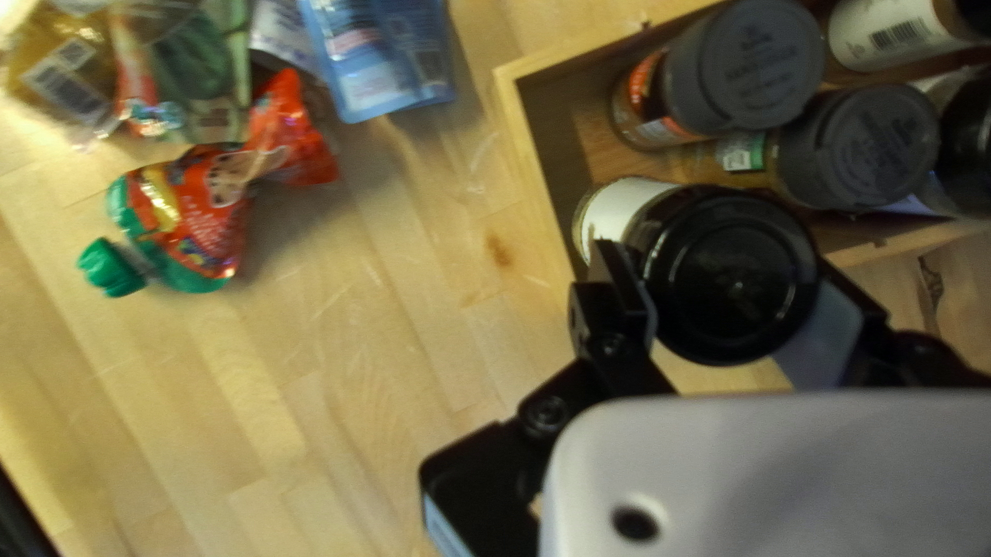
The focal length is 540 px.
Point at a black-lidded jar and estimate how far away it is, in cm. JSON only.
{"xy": [734, 277], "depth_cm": 13.1}
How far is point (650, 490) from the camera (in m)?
0.07
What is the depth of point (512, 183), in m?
0.30
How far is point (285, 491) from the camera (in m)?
0.32
